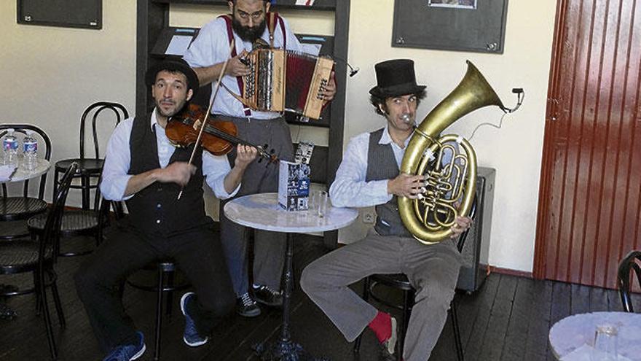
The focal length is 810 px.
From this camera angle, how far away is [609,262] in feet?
15.2

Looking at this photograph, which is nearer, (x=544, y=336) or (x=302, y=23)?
(x=544, y=336)

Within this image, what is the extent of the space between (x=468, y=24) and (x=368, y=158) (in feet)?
5.31

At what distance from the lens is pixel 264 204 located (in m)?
3.46

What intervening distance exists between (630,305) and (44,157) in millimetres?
4510

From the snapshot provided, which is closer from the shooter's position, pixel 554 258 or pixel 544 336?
pixel 544 336

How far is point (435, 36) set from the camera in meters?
4.73

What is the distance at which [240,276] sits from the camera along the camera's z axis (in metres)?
3.98

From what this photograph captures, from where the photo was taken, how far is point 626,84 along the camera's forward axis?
14.6ft

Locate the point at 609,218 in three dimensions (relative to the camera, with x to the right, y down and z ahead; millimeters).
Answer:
(1634, 214, 4594)

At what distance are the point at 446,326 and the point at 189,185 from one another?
4.80ft

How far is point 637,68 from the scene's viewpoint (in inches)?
174

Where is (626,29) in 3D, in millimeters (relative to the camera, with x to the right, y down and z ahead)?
(1661, -820, 4414)

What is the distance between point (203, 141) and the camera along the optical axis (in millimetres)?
3352

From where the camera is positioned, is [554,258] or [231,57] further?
[554,258]

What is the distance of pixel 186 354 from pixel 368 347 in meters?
0.81

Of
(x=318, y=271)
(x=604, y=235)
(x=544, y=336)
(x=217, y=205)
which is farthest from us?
(x=217, y=205)

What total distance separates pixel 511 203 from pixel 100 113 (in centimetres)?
285

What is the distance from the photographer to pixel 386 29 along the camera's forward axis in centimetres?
486

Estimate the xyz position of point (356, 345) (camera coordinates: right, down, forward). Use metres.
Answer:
(0.16, 0.73, 3.61)

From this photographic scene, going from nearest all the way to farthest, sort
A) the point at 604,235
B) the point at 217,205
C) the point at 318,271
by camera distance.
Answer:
the point at 318,271
the point at 604,235
the point at 217,205

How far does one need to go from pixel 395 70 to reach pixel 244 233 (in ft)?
3.96

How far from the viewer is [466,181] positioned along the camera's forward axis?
3188 mm
